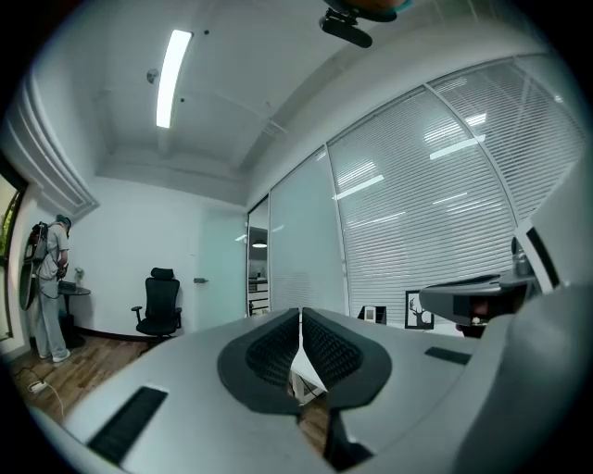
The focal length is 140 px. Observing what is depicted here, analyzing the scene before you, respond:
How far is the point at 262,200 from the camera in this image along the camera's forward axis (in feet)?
7.542

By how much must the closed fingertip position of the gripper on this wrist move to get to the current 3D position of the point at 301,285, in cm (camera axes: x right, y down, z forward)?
(2.4, 41.5, 121.8)

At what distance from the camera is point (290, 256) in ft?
4.941

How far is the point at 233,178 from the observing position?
270.9cm

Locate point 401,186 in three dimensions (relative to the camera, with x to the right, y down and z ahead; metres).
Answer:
(0.666, -0.332, 0.754)

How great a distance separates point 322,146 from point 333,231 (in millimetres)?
937

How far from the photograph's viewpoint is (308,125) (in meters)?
1.540

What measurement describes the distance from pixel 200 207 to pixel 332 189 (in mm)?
2286

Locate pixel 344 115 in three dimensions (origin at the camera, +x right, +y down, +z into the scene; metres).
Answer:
(0.465, -1.248, 1.113)

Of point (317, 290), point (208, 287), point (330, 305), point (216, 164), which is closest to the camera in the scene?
point (330, 305)

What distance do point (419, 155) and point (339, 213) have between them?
0.711 m

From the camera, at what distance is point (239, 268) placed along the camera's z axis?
2.429 meters

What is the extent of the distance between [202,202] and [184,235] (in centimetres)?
68.6

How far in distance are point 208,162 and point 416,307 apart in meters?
3.683

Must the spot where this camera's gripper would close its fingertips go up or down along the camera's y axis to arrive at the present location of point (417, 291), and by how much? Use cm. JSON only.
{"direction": "down", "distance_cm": 24.0}

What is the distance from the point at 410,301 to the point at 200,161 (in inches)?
144.80

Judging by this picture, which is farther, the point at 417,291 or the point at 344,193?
the point at 344,193

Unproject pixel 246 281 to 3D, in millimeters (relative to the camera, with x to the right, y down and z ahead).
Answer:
(-972, 821, 2450)

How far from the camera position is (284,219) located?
65.44 inches

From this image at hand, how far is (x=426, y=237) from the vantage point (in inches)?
24.82

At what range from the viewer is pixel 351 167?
1.047 m

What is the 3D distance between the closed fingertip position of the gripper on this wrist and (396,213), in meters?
0.929

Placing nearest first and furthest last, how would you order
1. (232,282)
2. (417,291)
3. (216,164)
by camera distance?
1. (417,291)
2. (232,282)
3. (216,164)

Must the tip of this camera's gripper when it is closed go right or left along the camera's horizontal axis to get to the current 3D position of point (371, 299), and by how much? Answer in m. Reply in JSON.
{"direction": "right", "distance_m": 0.480}

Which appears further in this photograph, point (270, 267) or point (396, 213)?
point (270, 267)

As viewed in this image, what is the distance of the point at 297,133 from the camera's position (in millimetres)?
1685
